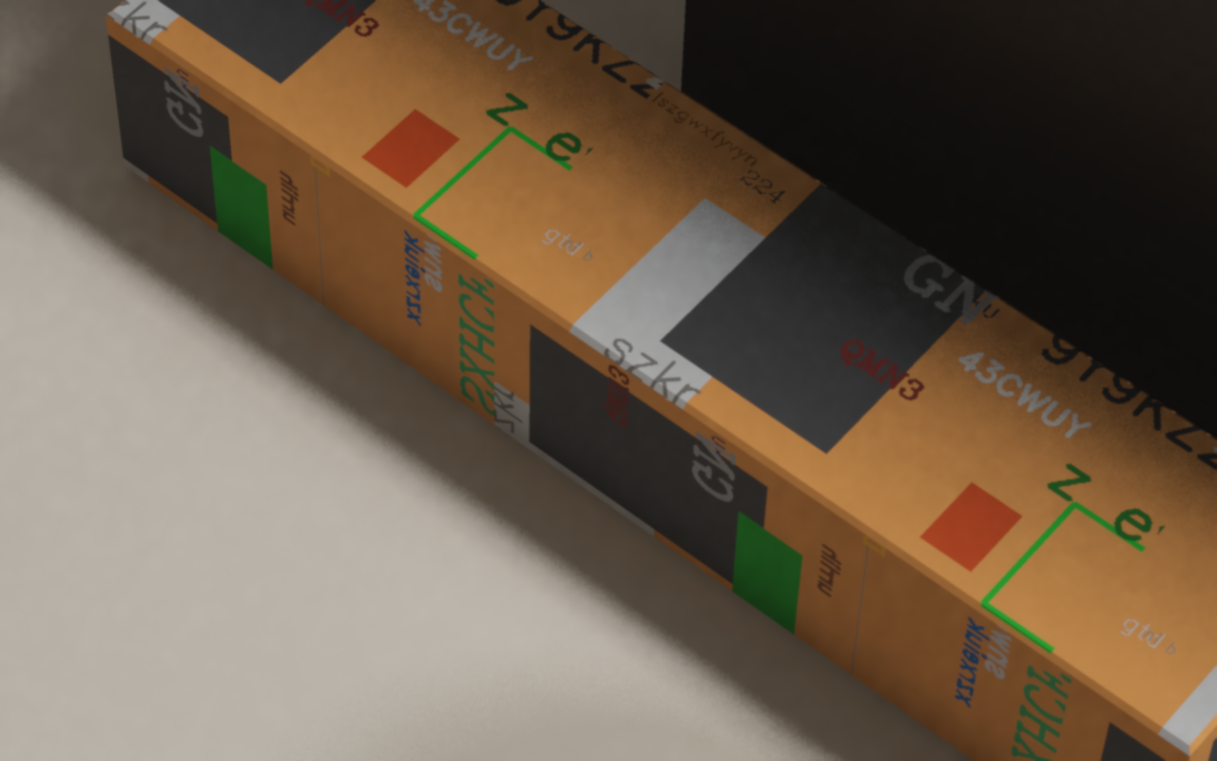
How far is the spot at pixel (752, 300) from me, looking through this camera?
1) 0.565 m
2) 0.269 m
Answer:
1
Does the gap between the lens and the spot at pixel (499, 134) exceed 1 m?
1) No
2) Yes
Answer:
1
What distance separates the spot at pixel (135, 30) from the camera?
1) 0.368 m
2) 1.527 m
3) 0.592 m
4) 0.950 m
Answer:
3
